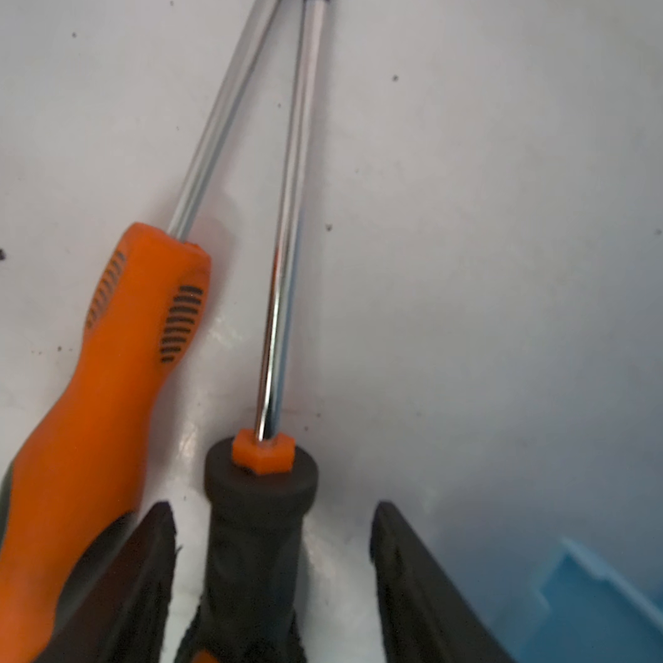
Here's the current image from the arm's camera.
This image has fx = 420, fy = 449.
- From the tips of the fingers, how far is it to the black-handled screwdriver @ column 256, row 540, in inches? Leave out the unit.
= 0.4
